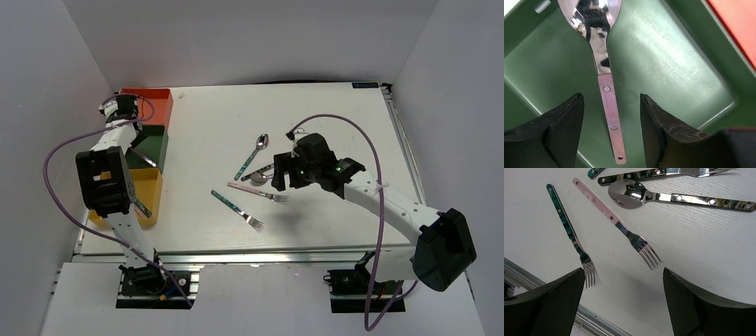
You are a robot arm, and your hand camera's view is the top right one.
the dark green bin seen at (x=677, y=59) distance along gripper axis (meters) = 0.056
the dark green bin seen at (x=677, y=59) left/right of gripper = right
